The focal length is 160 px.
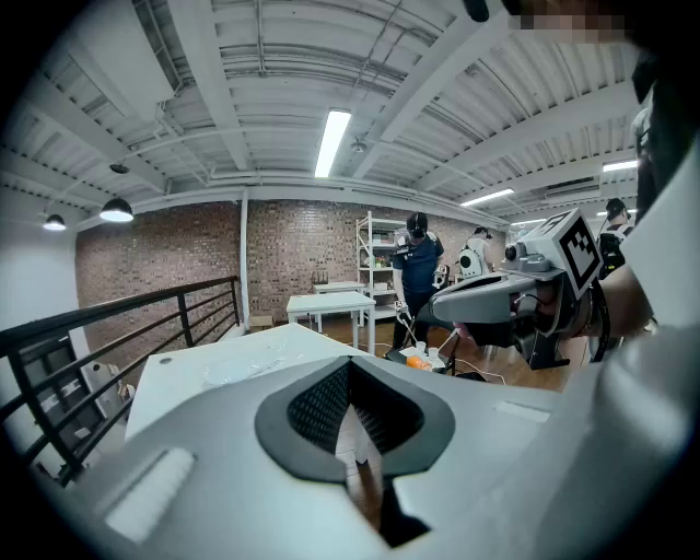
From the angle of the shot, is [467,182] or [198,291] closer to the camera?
[198,291]

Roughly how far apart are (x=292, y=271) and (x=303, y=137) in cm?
227.8

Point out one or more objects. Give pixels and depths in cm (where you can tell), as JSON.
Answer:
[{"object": "person", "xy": [418, 269]}, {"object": "bag", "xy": [245, 365], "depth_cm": 51.3}]

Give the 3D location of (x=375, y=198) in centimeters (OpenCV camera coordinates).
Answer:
(55.4, -164.5, 334.1)

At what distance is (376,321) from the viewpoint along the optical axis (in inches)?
121.85

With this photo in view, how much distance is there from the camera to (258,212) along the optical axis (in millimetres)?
2784

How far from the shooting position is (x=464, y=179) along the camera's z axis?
9.327ft

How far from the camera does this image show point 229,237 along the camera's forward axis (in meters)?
2.65

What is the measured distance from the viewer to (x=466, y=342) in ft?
6.41

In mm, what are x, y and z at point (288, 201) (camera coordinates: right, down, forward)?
(-1194, -1415, 2930)

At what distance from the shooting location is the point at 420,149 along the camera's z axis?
7.188ft

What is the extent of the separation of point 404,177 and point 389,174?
1.163 ft

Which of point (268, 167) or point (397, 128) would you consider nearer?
point (397, 128)

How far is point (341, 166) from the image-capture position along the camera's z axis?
281.3 cm

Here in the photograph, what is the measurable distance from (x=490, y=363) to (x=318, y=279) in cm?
298.8

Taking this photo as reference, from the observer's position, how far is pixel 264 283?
288.6 cm

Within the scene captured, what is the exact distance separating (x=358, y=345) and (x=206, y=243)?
327.8cm

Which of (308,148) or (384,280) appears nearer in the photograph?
(308,148)
